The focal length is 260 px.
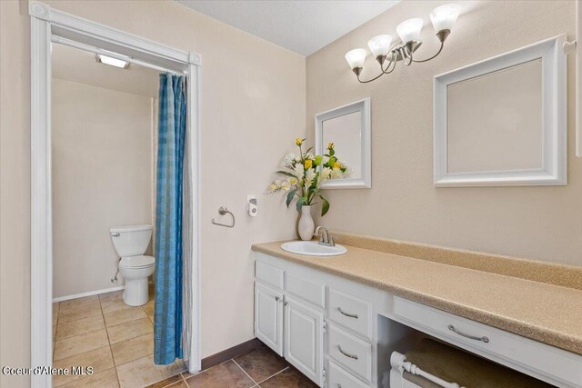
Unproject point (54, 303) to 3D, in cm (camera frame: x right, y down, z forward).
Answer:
(-247, 114, 274)

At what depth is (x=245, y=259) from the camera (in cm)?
200

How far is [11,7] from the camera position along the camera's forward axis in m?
0.85

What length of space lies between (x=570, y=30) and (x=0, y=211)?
6.62 feet

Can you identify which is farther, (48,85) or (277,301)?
(277,301)

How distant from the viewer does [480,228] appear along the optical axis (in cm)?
134

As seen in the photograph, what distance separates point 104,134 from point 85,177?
54 centimetres

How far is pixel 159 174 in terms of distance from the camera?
5.60ft

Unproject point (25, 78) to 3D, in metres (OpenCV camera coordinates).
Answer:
(-1.25, -0.54, 1.24)

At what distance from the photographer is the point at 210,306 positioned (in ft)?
5.98

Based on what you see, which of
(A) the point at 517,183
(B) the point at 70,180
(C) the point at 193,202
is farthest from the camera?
(B) the point at 70,180

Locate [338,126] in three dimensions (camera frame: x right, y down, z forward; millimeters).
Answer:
(378, -533, 2086)

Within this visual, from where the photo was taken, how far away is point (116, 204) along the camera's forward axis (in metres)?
3.12

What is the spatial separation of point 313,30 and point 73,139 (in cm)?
275

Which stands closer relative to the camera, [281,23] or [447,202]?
[447,202]

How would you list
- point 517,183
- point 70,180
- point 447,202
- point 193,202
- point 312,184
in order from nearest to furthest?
point 517,183, point 447,202, point 193,202, point 312,184, point 70,180

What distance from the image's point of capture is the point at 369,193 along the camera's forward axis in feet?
6.10

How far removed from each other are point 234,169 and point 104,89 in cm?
229

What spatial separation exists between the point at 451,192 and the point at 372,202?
508 mm

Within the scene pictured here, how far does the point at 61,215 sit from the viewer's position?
2785 millimetres

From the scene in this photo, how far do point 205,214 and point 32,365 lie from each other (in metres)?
1.08

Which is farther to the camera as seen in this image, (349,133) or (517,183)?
(349,133)

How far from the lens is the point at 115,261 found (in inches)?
122
